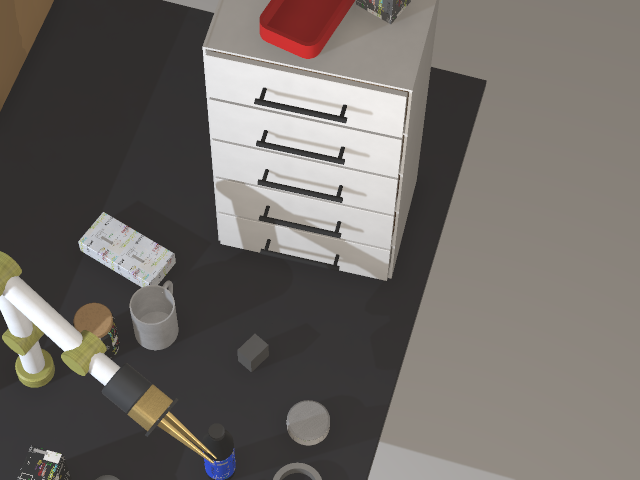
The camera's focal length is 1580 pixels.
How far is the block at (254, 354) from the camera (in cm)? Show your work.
Physical size ~ 5.1 cm
Opposite edges: (244, 343), (261, 361)
Apparent size = sqrt((261 - 244)**2 + (361 - 343)**2) = 25 px
Depth = focal length * physical size / apparent size = 1580 * 5.1 / 25 = 322.3 cm
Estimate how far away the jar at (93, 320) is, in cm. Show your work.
Physical size ~ 10.7 cm
Opposite edges: (79, 308), (118, 342)
Apparent size = sqrt((118 - 79)**2 + (342 - 308)**2) = 52 px
Depth = focal length * physical size / apparent size = 1580 * 10.7 / 52 = 325.1 cm
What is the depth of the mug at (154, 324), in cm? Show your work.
Physical size ~ 13.2 cm
Opposite edges: (149, 285), (158, 349)
Apparent size = sqrt((158 - 149)**2 + (349 - 285)**2) = 65 px
Depth = focal length * physical size / apparent size = 1580 * 13.2 / 65 = 320.9 cm
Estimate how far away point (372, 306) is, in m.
3.257
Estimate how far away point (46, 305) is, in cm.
285.5
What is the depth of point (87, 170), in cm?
341.3
